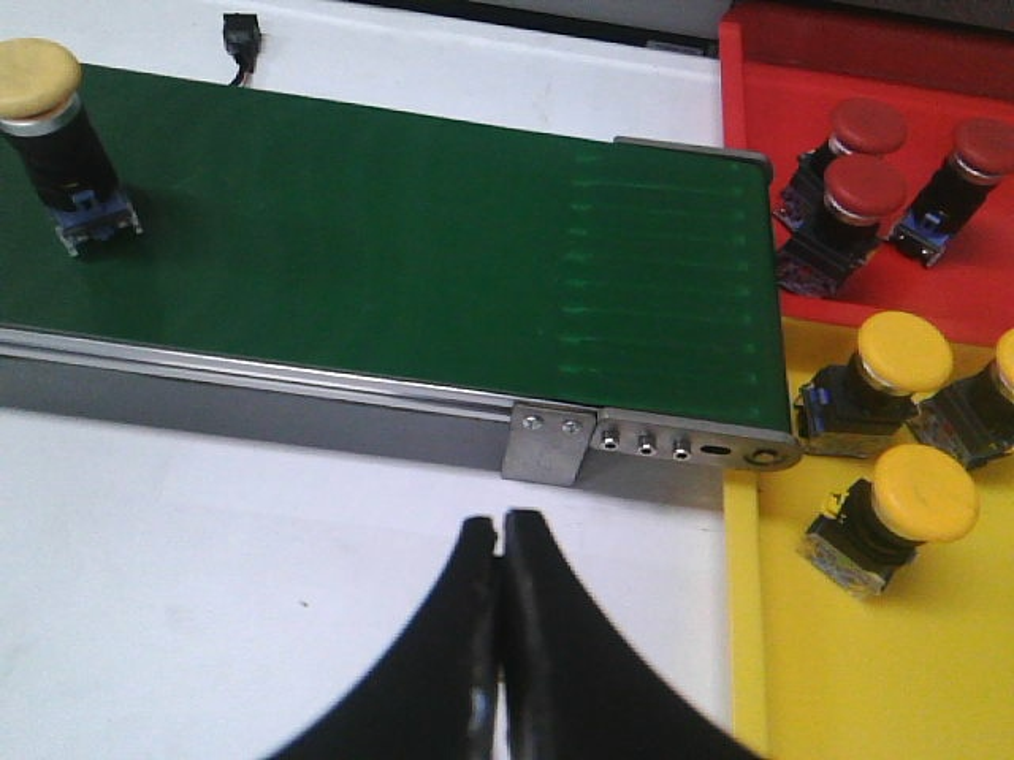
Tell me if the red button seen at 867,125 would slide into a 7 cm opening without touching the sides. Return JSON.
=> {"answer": true}
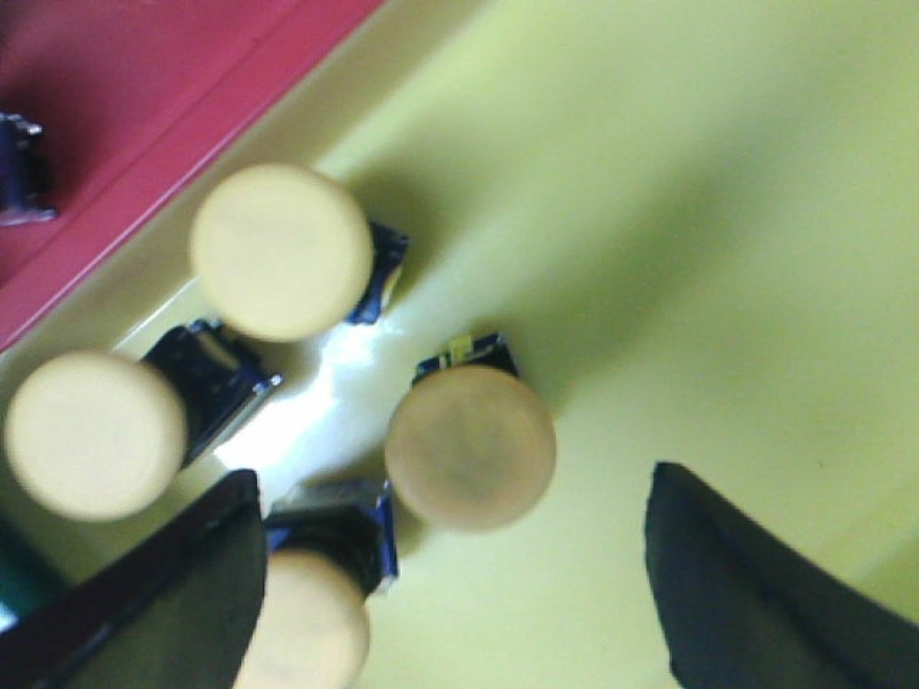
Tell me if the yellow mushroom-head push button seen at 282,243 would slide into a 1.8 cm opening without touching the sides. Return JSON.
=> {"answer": false}
